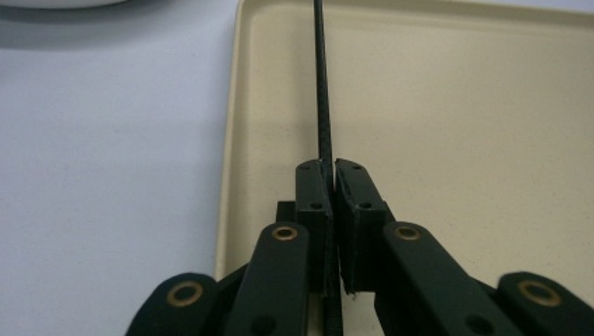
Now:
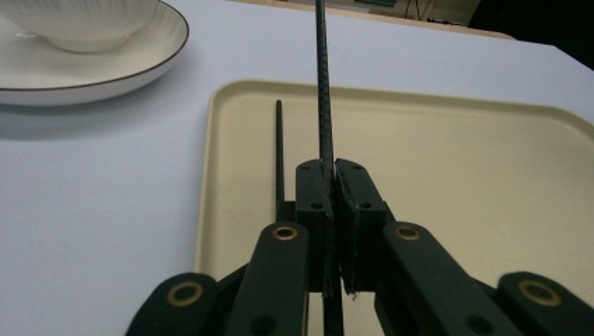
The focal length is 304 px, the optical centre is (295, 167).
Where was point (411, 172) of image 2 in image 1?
[490, 97]
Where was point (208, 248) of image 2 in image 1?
[238, 175]
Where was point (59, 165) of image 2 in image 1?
[60, 79]
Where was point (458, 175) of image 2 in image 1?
[553, 103]
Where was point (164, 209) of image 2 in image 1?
[184, 130]
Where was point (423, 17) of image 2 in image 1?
out of view
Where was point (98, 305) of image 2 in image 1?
[105, 238]
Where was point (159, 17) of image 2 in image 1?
out of view
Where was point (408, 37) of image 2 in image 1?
out of view
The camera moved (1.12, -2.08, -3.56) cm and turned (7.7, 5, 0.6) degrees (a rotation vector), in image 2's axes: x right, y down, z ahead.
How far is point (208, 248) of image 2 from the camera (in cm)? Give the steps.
Same point in image 1: (238, 175)
Lens distortion: small
With the camera's turn undone = (238, 175) rotated by (-7.7, -5, -0.6) degrees = (209, 218)
Shift in y = 218 − 248 = -30 px
Pixels from centre = 218 − 167 = 51 px
Depth = (focal length × move down − pixels from centre × move ahead) ÷ shift = (304 × (-2.08) − 51 × (-3.56)) ÷ (-30) = (-632.32 − (-181.56)) ÷ (-30) = -450.76 ÷ (-30) = 15.0 cm
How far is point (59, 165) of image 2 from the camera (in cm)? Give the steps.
Same point in image 1: (60, 79)
Lens distortion: small
With the camera's turn undone = (60, 79) rotated by (-7.7, -5, -0.6) degrees = (22, 120)
Shift in y = 120 − 165 = -45 px
Pixels from centre = 120 − 167 = -47 px
Depth = (focal length × move down − pixels from centre × move ahead) ÷ shift = (304 × (-2.08) − (-47) × (-3.56)) ÷ (-45) = (-632.32 − 167.32) ÷ (-45) = -799.64 ÷ (-45) = 17.8 cm
